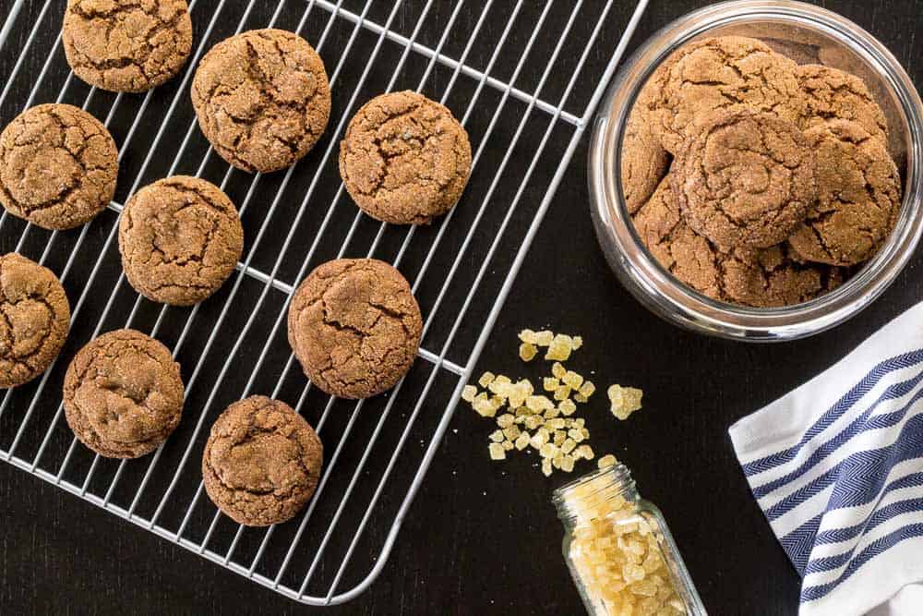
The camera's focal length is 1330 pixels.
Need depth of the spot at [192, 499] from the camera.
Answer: 0.724 metres, roughly.
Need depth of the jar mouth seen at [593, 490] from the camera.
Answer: 0.689 metres, roughly.
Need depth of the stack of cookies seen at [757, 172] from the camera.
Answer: 0.592 metres, roughly.
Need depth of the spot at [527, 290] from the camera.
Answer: 0.736 metres, roughly.
